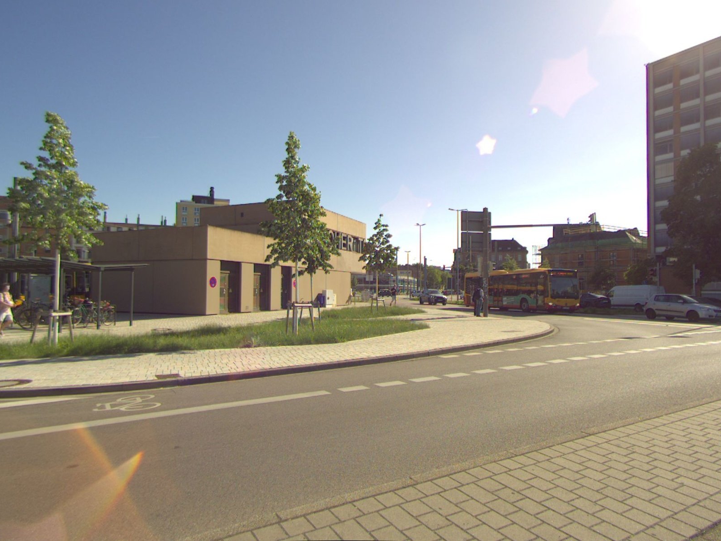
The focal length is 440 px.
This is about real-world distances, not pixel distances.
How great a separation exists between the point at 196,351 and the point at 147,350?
120cm

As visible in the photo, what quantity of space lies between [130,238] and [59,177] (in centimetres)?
1465

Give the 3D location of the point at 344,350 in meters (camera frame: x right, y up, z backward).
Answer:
(-0.35, -1.71, -9.86)

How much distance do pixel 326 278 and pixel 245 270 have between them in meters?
10.7

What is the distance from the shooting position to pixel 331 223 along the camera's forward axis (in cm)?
3664

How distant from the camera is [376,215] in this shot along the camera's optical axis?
2677 cm

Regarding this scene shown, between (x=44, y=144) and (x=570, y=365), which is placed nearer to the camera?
(x=570, y=365)

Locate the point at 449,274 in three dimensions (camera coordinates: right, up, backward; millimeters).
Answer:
(12393, -552, -62510)

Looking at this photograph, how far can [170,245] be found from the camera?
23897mm

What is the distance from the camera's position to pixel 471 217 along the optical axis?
1056 inches

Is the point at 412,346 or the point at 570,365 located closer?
the point at 570,365

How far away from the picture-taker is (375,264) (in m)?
25.9

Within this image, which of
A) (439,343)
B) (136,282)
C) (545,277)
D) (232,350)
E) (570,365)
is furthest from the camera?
(545,277)

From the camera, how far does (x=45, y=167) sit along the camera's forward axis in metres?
10.5

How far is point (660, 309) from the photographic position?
2623 centimetres

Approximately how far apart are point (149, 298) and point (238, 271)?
5.04 metres

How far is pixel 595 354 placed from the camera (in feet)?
31.4

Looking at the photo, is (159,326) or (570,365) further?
(159,326)

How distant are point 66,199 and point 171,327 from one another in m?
6.24

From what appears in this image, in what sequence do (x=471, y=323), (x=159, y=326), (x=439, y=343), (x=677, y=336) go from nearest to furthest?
(x=439, y=343) < (x=677, y=336) < (x=159, y=326) < (x=471, y=323)

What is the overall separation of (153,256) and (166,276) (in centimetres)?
149

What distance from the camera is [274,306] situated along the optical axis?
2912 centimetres

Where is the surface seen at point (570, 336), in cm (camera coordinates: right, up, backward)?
(617, -189, -1326)
